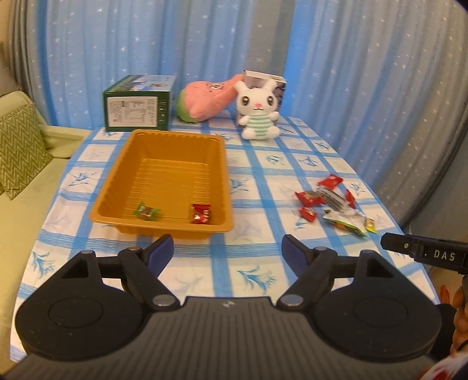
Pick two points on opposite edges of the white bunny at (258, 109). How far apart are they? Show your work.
Real size ≈ 11.5 cm
Edges: (238, 111), (276, 108)
Apparent size = sqrt((276 - 238)^2 + (111 - 108)^2) = 38 px
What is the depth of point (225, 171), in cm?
40.2
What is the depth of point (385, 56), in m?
0.631
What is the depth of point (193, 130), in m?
0.655
